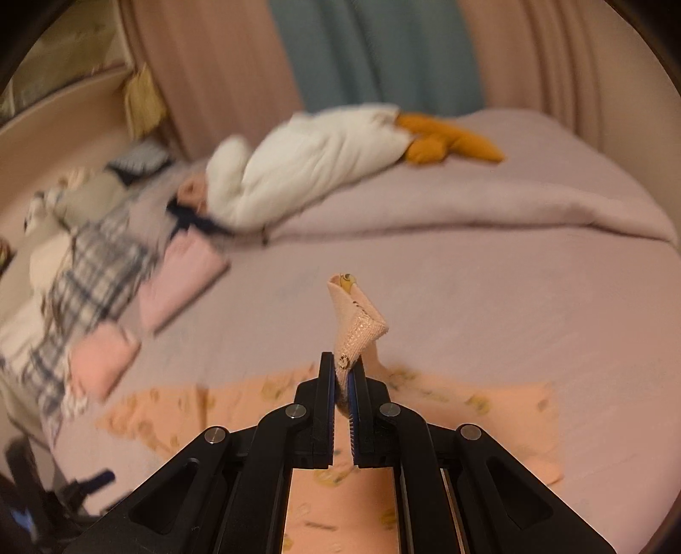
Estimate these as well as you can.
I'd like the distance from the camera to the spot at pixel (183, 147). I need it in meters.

It's 1.203 m away.

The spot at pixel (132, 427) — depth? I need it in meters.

Roughly 0.323 m from the viewpoint.

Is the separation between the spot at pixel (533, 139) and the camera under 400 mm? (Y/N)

N

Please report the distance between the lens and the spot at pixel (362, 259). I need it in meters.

It's about 0.471 m away.

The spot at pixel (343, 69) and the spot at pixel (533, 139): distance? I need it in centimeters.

That's roughly 82.7 cm.

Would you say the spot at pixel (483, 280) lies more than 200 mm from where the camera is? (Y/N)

Y

